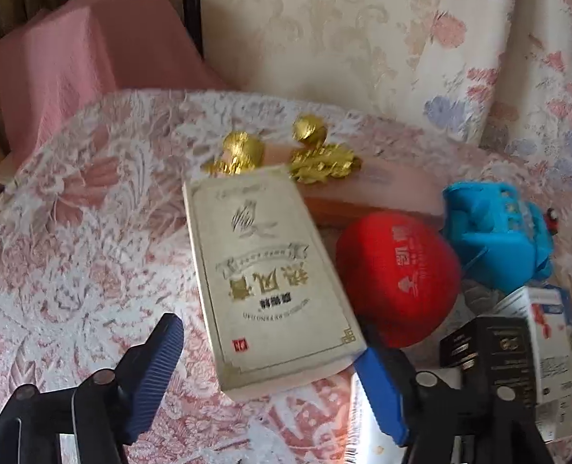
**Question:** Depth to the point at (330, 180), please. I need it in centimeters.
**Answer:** 16.4 cm

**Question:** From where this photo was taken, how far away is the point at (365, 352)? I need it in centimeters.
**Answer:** 9.5 cm

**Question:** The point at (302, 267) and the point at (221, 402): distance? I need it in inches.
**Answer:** 3.0 in

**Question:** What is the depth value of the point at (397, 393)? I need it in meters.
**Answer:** 0.068 m

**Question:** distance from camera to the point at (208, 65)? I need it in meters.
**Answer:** 0.582 m

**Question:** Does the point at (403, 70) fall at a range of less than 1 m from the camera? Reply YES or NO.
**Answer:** YES

